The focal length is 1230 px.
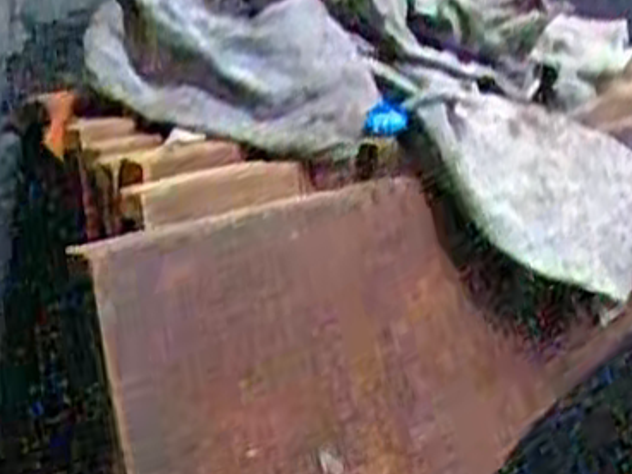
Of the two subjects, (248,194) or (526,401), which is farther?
(526,401)

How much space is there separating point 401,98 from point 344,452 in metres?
0.169

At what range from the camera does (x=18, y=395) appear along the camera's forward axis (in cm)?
78.2

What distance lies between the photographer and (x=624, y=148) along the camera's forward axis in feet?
2.173

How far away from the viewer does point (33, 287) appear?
753mm

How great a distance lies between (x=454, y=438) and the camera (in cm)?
60.7

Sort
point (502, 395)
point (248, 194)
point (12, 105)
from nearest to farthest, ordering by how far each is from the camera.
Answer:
point (248, 194) → point (502, 395) → point (12, 105)

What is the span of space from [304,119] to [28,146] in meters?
0.197

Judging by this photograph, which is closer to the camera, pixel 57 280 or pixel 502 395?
pixel 502 395

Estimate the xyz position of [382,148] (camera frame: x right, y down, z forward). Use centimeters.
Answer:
(3.1, -4.1, 58.0)

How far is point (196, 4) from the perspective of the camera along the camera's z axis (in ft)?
2.096

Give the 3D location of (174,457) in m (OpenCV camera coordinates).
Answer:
(-0.061, 0.096, 0.528)

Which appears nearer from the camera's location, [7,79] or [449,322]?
[449,322]

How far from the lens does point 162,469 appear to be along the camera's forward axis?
525 mm

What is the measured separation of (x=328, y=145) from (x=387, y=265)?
63mm

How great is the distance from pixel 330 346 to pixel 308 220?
2.32 inches

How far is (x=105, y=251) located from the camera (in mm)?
510

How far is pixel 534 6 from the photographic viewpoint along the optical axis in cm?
62.6

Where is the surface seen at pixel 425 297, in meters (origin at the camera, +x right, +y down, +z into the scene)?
(0.052, 0.029, 0.592)

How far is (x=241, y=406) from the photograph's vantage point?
54.5 cm

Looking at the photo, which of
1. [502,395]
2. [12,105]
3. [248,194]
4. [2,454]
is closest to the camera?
[248,194]

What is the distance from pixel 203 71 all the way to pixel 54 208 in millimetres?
165

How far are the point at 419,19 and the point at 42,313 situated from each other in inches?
11.98
